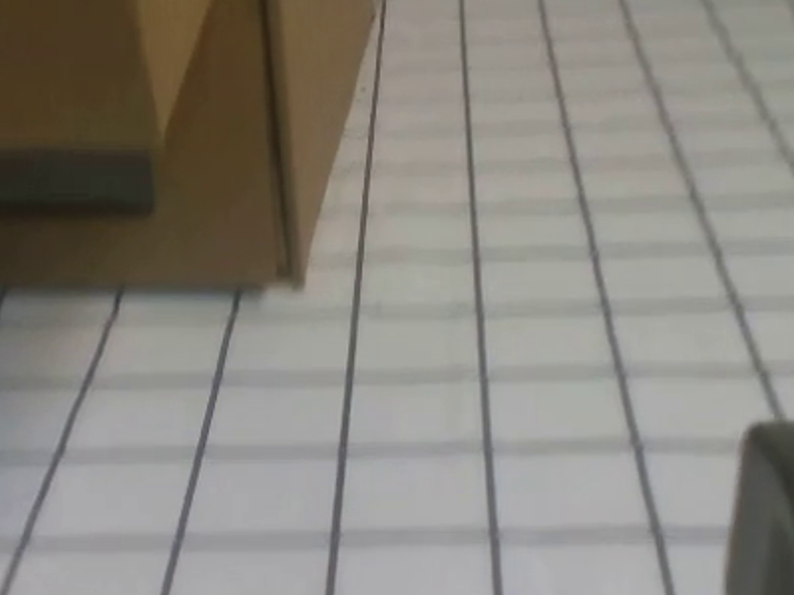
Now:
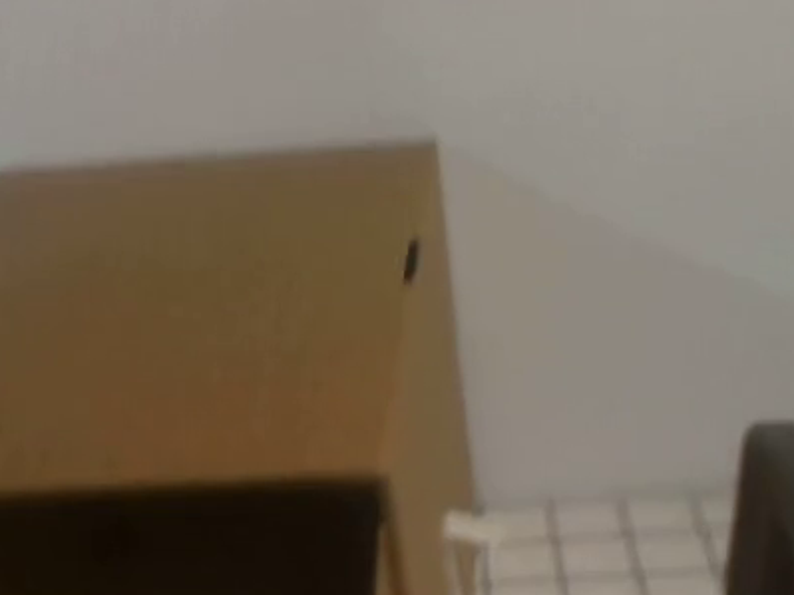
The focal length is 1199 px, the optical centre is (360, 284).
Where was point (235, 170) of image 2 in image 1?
out of view
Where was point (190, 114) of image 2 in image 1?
out of view
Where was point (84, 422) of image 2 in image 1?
out of view
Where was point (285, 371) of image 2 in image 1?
out of view
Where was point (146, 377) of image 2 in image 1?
out of view
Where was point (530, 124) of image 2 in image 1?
out of view
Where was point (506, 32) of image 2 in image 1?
out of view
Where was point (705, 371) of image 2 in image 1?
out of view
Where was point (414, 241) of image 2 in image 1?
out of view
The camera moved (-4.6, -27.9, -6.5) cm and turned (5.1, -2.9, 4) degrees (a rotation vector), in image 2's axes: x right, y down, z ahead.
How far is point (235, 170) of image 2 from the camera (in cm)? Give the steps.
Match in image 1: out of view, so can't triangulate
Depth by eye ≈ 67.3 cm
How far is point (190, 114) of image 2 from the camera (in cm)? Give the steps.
Match in image 1: out of view, so can't triangulate
Depth by eye ≈ 67.3 cm
